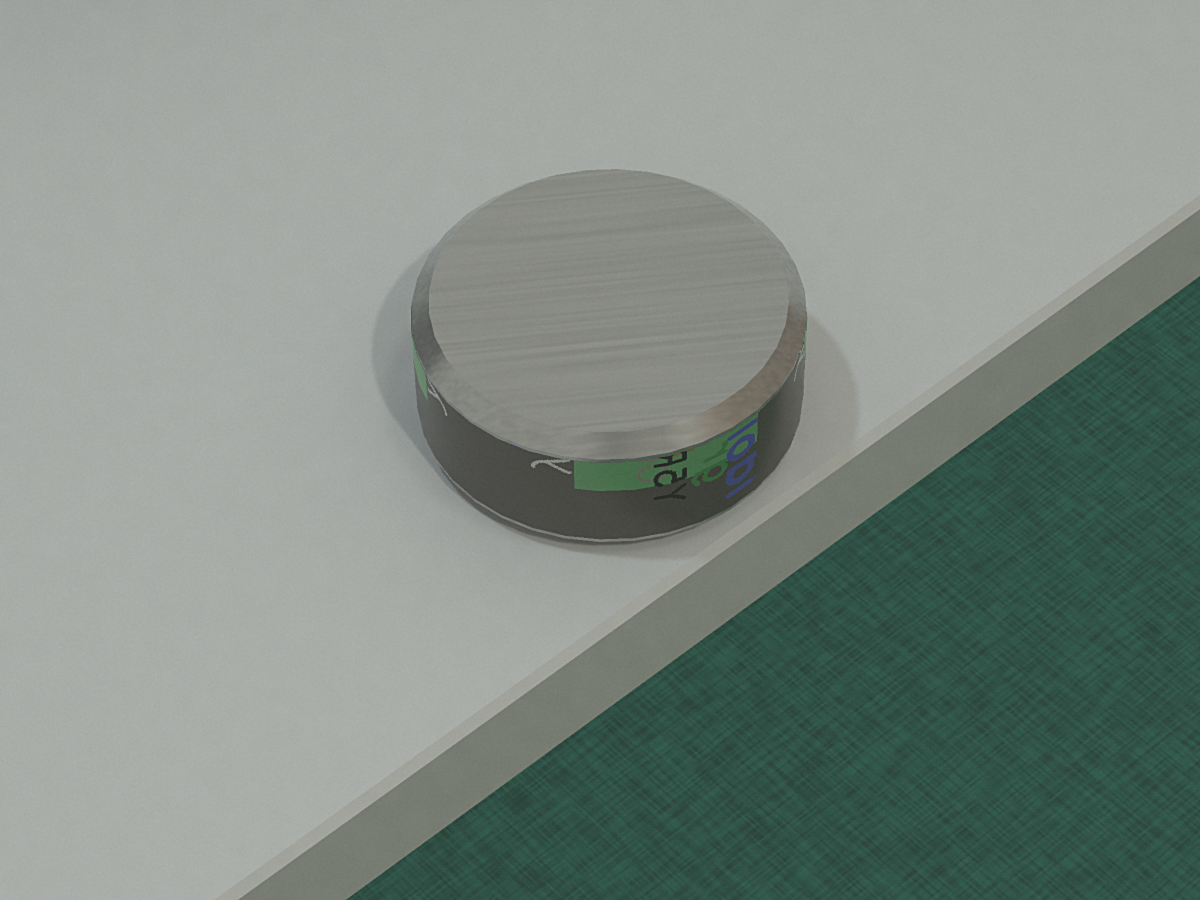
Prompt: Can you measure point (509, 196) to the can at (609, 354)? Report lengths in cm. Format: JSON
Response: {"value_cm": 5.2}

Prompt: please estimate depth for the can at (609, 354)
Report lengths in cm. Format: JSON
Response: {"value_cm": 71.0}

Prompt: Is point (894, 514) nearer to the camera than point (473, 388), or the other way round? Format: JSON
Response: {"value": "point (473, 388)"}

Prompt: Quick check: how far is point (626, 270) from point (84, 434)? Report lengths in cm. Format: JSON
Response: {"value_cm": 12.6}

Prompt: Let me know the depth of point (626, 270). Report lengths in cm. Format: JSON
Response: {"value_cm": 72.6}

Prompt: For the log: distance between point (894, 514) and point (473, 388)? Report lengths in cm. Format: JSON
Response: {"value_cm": 96.0}

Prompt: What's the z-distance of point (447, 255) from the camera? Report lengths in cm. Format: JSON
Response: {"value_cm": 72.9}

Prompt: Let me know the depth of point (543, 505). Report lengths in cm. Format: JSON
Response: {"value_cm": 71.2}

